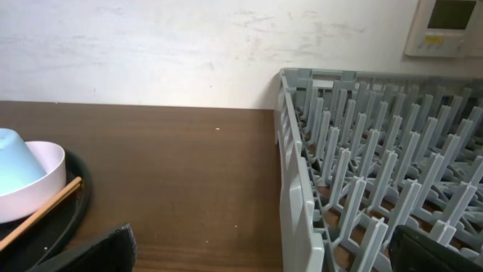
**Question:** Q: how far are the fingertips from the round tray seen at 44,239?
**Answer:** 30.9 centimeters

**Question:** Moving forward 44 centimeters along where it's aimed, does the hand stay short of the light blue cup seen at 22,171? Yes or no?
**Answer:** No

**Question:** Which side of the fingers is the light blue cup seen at 22,171 on, and how far over?
**Answer:** Left: 27.7 centimeters

